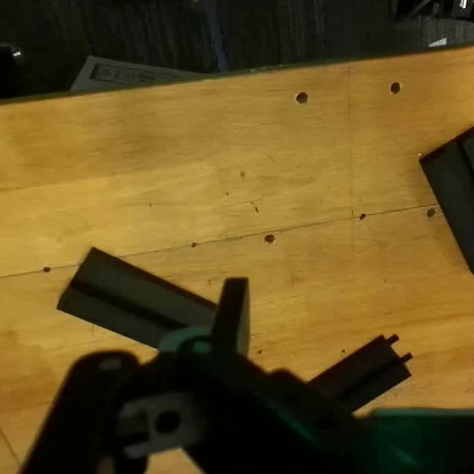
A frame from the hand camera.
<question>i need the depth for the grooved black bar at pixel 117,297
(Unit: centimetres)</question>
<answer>46.6</answer>
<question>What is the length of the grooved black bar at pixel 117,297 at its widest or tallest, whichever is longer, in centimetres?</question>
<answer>11.0</answer>
